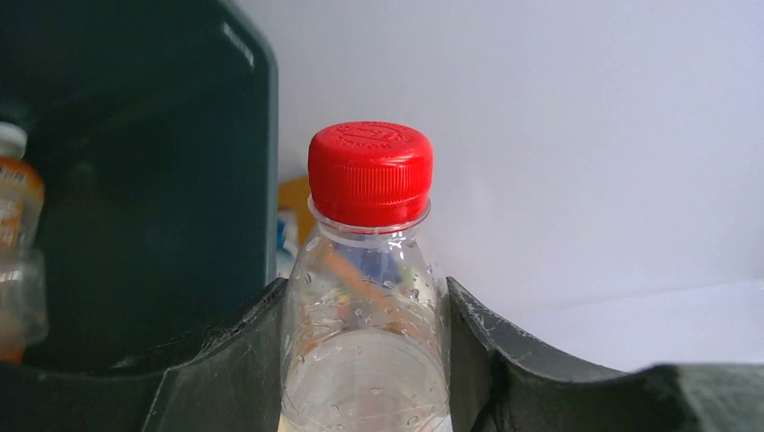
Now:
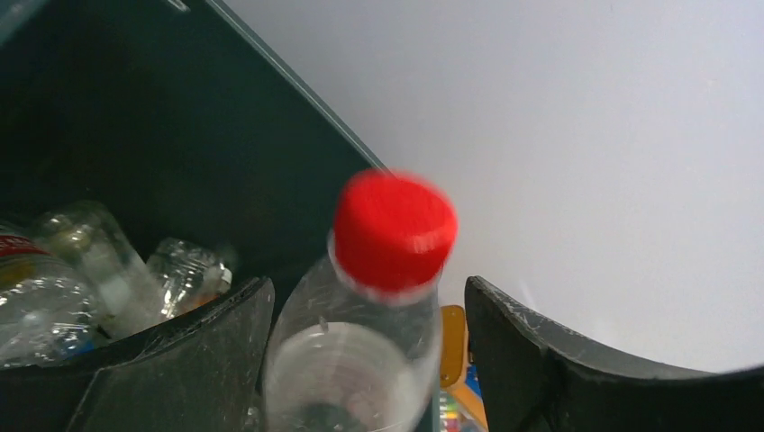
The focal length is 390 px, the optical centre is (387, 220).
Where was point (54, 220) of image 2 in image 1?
out of view
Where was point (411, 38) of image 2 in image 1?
out of view
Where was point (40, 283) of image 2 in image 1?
out of view
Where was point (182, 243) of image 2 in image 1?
out of view
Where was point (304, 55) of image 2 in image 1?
out of view
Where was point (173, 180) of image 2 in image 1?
out of view
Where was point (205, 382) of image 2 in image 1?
on the gripper
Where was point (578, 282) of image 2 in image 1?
[452, 136]
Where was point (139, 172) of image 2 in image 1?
out of view
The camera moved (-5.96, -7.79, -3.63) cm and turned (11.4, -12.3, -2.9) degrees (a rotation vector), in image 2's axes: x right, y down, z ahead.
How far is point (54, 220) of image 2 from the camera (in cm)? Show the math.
In image 1: out of view, so can't triangulate
Depth by eye ~ 33.3 cm
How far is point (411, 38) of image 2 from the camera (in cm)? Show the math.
In image 1: out of view, so can't triangulate
Depth by eye ~ 31.2 cm
